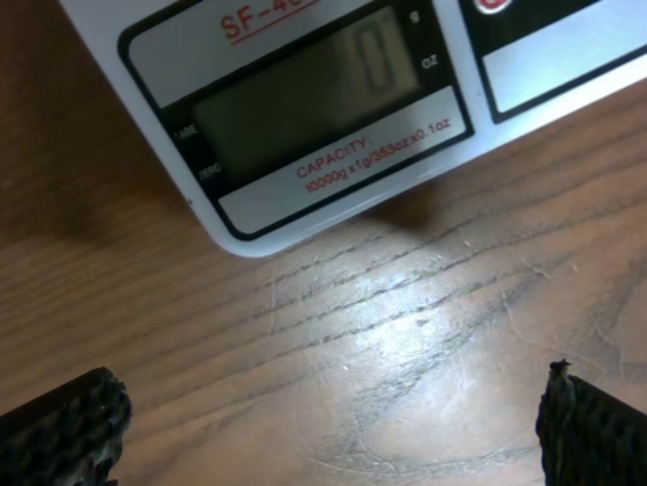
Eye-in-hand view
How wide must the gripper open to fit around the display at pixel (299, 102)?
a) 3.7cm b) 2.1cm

b) 2.1cm

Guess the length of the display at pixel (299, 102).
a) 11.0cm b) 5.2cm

b) 5.2cm

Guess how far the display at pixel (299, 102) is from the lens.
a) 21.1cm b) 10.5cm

b) 10.5cm

